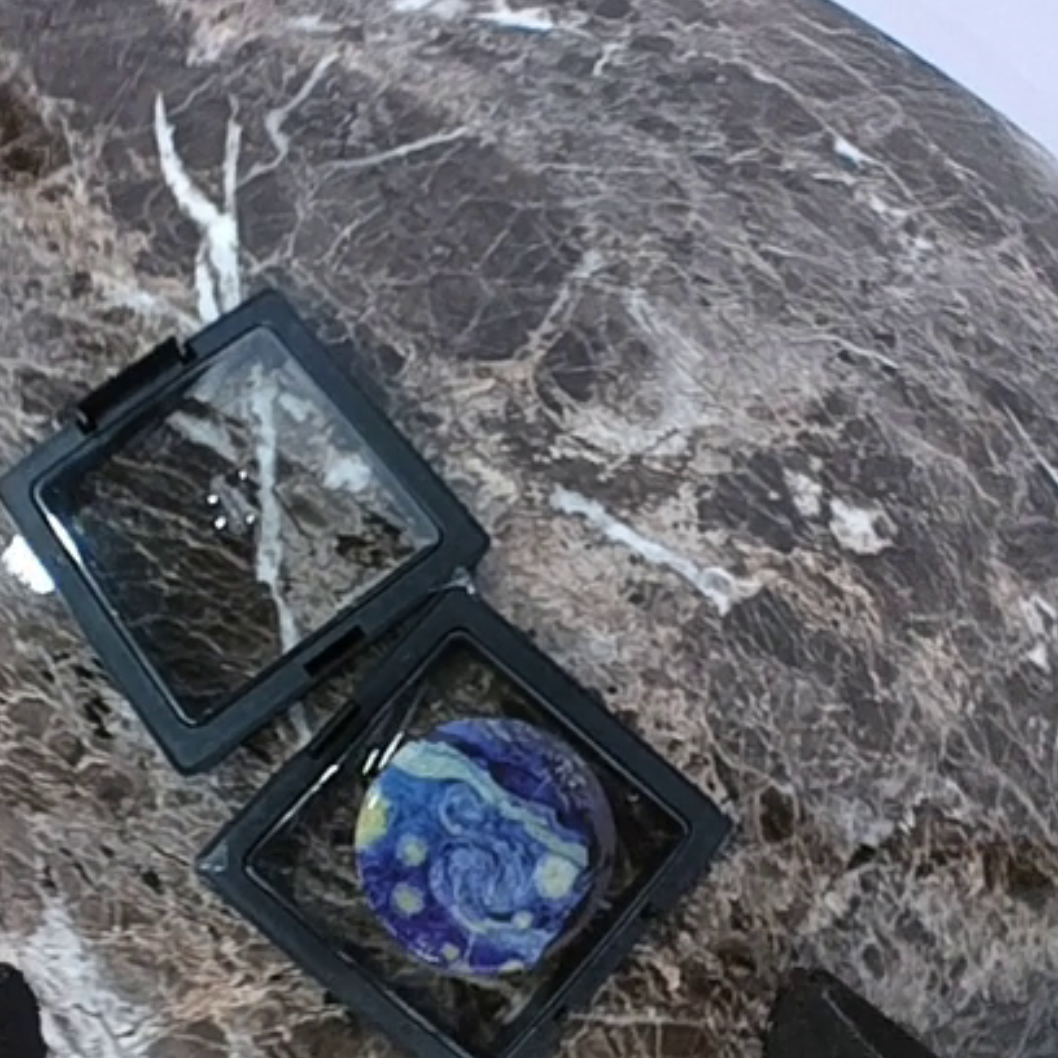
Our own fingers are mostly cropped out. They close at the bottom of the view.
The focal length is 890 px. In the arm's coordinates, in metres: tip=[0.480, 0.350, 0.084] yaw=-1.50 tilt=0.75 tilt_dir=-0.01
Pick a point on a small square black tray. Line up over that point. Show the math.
Small square black tray: pixel (281, 862)
Spot straight below the gripper: (385, 963)
Offset right in the picture ≈ -0.019 m
Offset up in the picture ≈ 0.018 m
Picture right, in the arm's axes = (cos(yaw), sin(yaw)) = (cos(-1.50), sin(-1.50)) = (0.071, -0.997)
Picture up, in the arm's axes = (-sin(yaw), cos(yaw)) = (0.997, 0.071)
Move = offset right · picture right + offset up · picture up = -0.019 · (0.071, -0.997) + 0.018 · (0.997, 0.071) = (0.017, 0.020) m
New position = tip + move = (0.480, 0.350) + (0.017, 0.020) = (0.497, 0.370) m
Length of the move = √(0.017² + 0.020²) = 0.026 m
Already lined up (within 0.02 m)? 0.026 ≥ 0.02, so no
